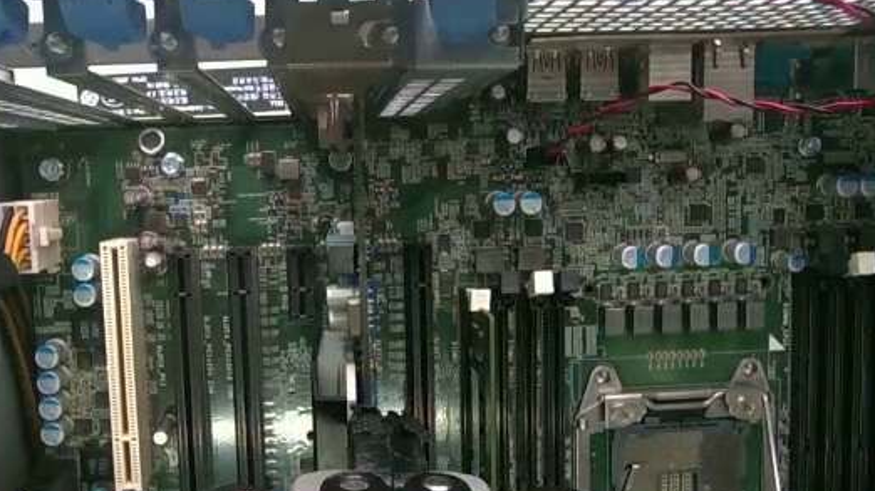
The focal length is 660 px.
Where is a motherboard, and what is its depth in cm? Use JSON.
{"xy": [575, 307], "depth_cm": 23.8}
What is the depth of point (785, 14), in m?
0.177
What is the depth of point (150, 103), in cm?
17.8
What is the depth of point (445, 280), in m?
0.235
